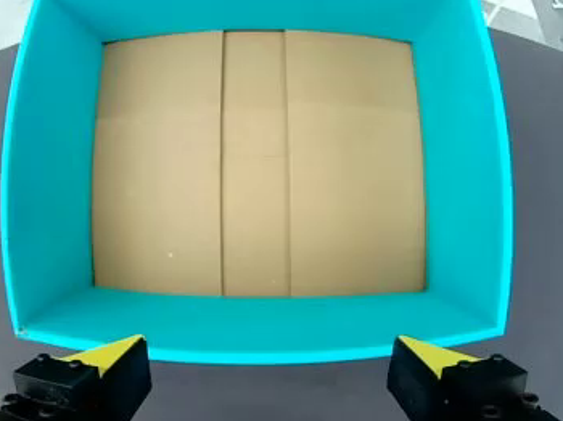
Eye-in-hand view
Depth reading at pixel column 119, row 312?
Roughly 0.259 meters from the viewpoint.
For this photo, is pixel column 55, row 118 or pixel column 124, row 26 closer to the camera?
Pixel column 55, row 118 is the nearer one.
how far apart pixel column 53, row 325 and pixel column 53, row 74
Best guess: 0.217 meters.
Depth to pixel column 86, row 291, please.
Depth: 0.302 meters.
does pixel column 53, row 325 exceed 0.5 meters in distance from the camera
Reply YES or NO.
NO
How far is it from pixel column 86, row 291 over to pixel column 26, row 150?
Best guess: 0.160 meters.
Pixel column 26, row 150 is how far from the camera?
Looks like 0.212 meters.
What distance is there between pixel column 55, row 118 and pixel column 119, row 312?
Looks like 0.185 meters.
